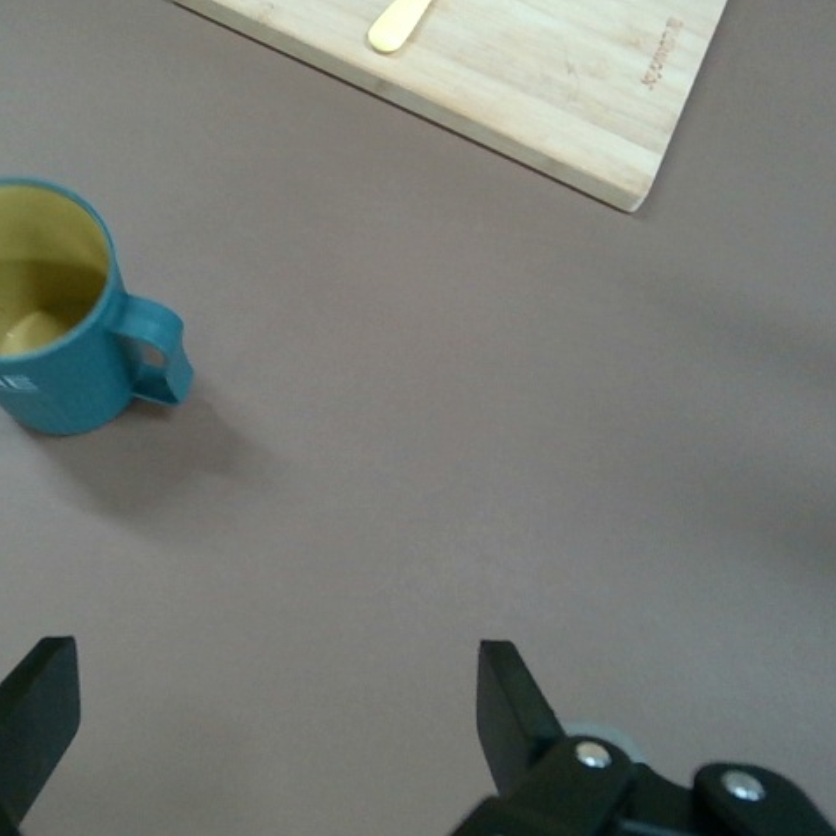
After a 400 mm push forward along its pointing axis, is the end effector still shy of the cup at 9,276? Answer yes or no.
no
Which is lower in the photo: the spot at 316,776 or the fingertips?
The spot at 316,776 is lower in the photo.
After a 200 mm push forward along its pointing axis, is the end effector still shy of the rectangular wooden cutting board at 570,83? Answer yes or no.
yes
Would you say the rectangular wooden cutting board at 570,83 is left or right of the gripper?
Should be right.
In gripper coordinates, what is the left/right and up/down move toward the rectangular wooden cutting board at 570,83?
Go 16.9 cm to the right and 25.4 cm up.
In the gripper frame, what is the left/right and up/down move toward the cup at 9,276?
To line the gripper up with the cup at 9,276 in its own frame, it should move 13.7 cm to the left and 11.8 cm up.
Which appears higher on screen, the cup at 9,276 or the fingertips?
In the image, the cup at 9,276 appears higher than the fingertips.
